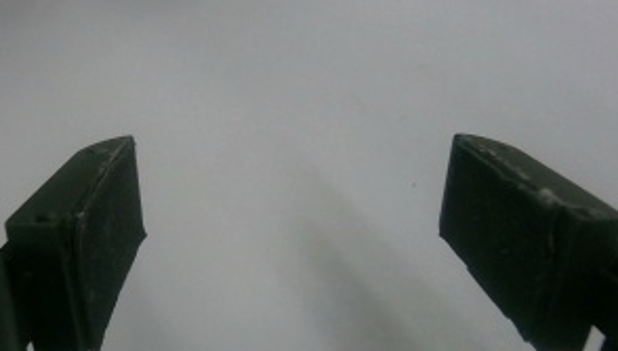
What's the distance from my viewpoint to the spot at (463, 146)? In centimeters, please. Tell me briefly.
9.8cm from the camera.
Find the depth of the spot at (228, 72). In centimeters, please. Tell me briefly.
The spot at (228, 72) sits about 21.4cm away.
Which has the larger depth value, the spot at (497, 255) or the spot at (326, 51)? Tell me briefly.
The spot at (326, 51) is further away.
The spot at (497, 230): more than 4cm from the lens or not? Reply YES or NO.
YES
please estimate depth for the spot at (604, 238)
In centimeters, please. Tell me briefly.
Approximately 7.4cm.
